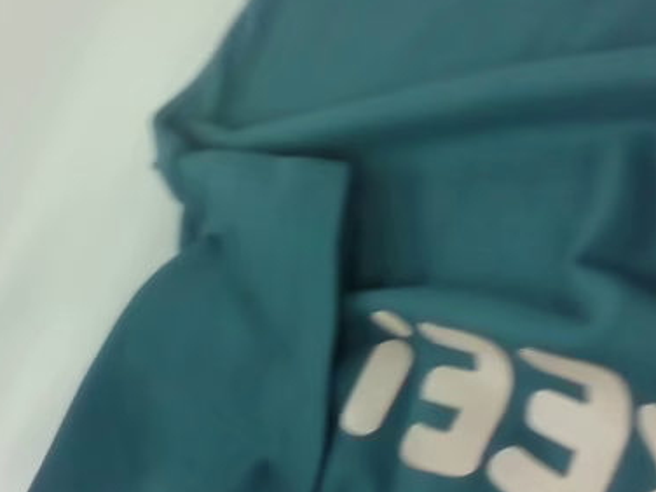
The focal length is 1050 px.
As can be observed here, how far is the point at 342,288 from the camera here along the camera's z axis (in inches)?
14.59

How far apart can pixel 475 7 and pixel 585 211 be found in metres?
0.105

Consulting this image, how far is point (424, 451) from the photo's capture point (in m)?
0.328

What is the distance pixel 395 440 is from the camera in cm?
33.6

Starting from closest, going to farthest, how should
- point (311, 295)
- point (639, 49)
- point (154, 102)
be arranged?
1. point (639, 49)
2. point (311, 295)
3. point (154, 102)

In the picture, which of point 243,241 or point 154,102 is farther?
point 154,102

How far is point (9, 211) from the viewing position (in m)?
0.600

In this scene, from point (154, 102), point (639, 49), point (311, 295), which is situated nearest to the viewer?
point (639, 49)

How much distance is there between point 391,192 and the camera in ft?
1.246

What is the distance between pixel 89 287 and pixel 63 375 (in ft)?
0.148

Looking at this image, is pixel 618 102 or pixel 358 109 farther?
pixel 358 109

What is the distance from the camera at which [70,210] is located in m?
0.553

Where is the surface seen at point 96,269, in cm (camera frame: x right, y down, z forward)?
(-11.3, 1.2, 51.4)

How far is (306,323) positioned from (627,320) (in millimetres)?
119

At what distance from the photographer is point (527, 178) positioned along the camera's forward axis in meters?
0.343

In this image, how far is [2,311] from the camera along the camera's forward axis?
0.564 metres

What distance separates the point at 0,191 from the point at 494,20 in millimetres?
349

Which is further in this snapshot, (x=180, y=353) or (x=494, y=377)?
(x=180, y=353)

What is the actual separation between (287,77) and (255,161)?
0.065 m

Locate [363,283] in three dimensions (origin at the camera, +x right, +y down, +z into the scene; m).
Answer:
(0.013, 0.013, 0.371)

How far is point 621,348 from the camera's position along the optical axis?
276 millimetres

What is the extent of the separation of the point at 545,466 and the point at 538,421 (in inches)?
0.53

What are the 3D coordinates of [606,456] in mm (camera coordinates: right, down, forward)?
(75, 57, 289)
